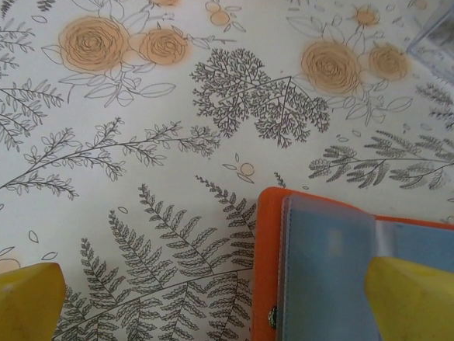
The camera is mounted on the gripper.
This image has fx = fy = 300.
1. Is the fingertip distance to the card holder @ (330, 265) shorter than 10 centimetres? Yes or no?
yes
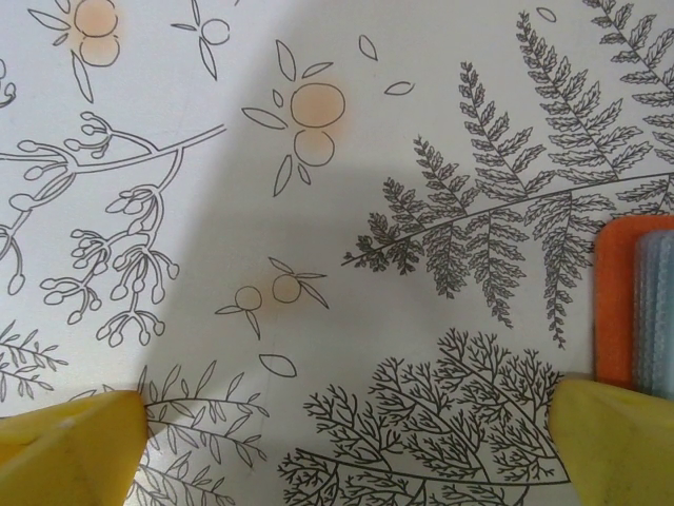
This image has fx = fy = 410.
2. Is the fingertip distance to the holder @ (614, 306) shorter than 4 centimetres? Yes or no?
no
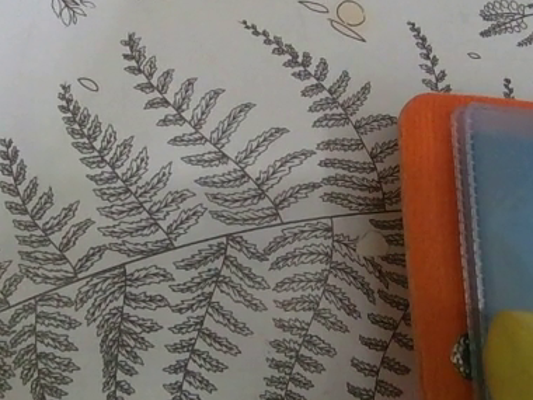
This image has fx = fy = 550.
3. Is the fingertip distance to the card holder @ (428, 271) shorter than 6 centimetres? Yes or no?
yes
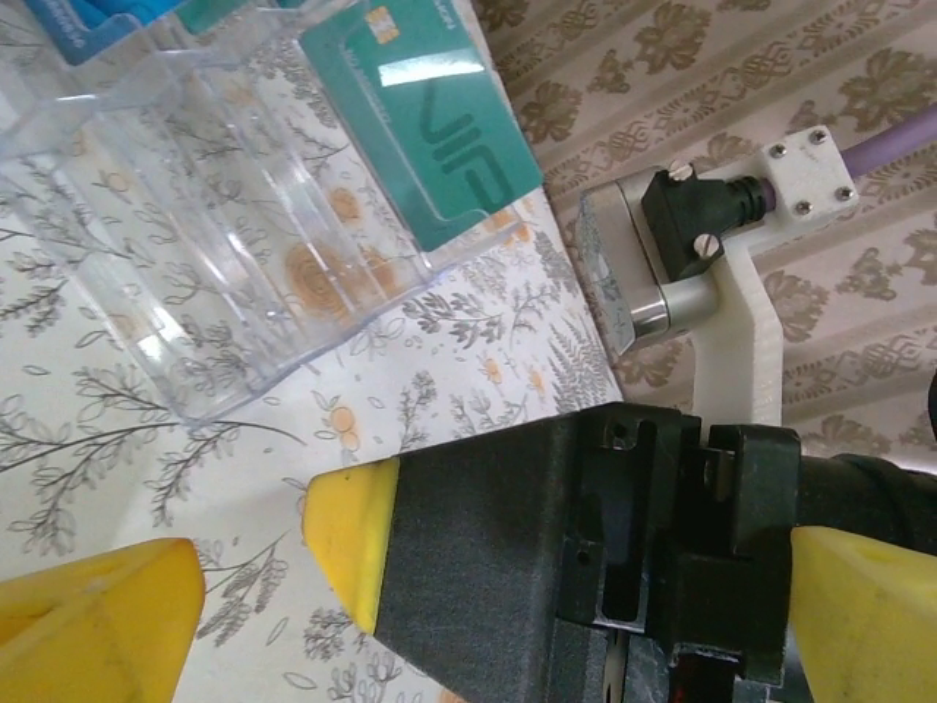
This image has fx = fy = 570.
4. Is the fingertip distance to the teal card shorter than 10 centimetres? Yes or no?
no
